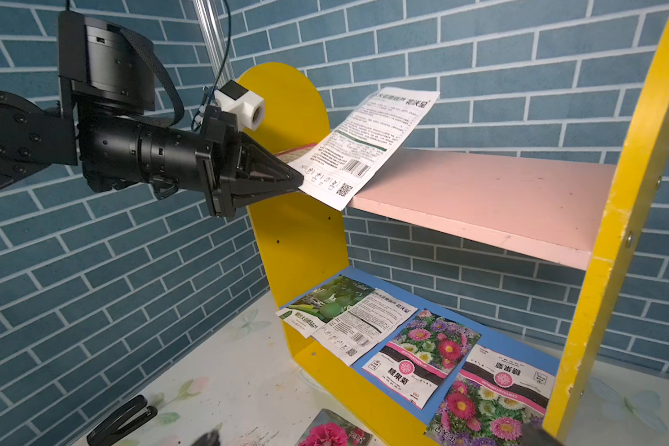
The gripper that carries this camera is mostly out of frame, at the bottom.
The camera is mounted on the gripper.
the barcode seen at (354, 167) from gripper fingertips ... 308 millimetres
